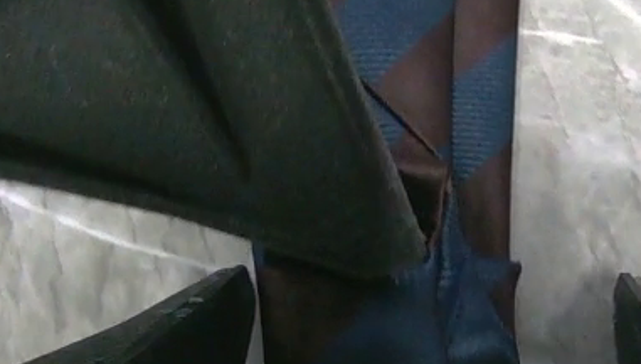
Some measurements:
1. depth from camera for the surface at (194, 46)
Answer in a sentence.
It's 10.9 centimeters away.
2. Determine whether the surface at (344, 107) is located at a distance greater than 7 centimeters from the camera. (Y/N)
Y
3. How far back from the lens is the surface at (359, 354)? Tell me briefly.
14.0 centimeters, roughly.
4. what is distance of the surface at (475, 142) to the camera
Tell me briefly.
16.2 centimeters.
5. Along the viewing direction, how far away is the surface at (623, 179)? Answer in a sentence.
It's 15.2 centimeters away.
6. How far away does the surface at (396, 243) sit from the point where this was shot? Tell me briefly.
Close to 13.2 centimeters.
7. What distance separates the surface at (318, 349) from the camera? Tell me briefly.
Roughly 14.3 centimeters from the viewpoint.
